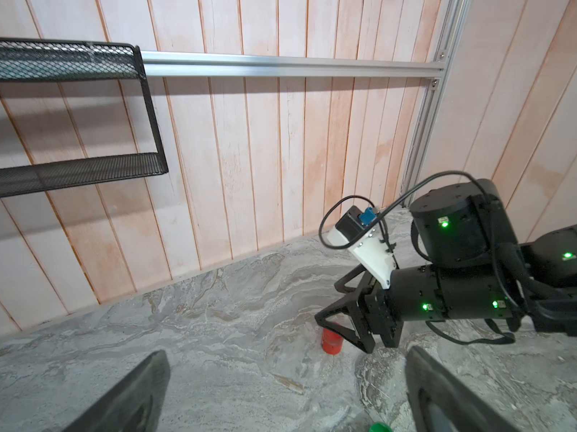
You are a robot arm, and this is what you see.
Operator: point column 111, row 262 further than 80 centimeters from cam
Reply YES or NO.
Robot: NO
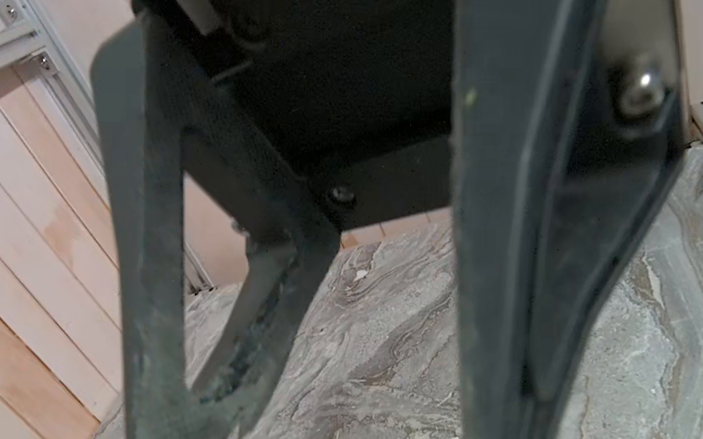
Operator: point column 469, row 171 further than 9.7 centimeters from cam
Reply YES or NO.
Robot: NO
